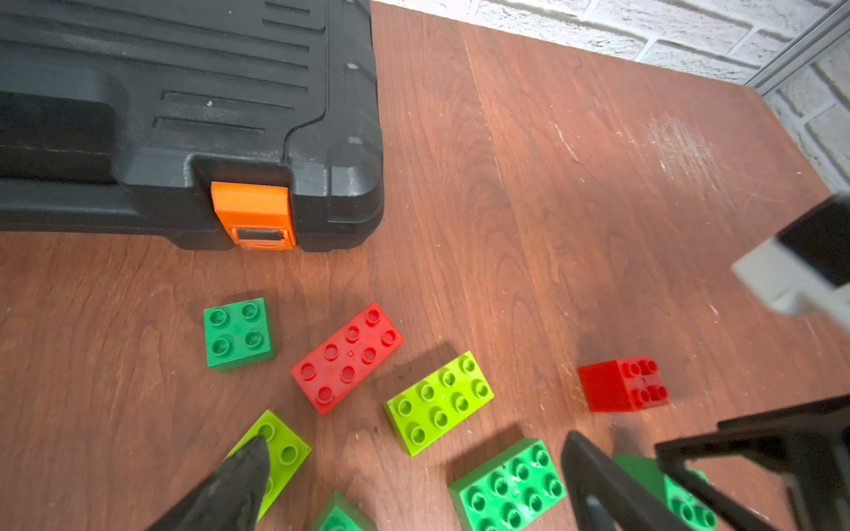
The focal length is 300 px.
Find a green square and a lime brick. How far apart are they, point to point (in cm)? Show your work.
Green square: at (239, 333), depth ~ 17.3 cm
Lime brick: at (280, 452), depth ~ 15.4 cm
Offset across the image ~ 6.3 cm
Depth offset = 17.3 - 15.4 = 1.9 cm
Distance = sqrt(offset across the image**2 + depth offset**2) = sqrt(6.3**2 + 1.9**2) = 6.6 cm
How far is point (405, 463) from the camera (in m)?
0.185
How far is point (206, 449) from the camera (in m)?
0.164
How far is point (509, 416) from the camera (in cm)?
21.1
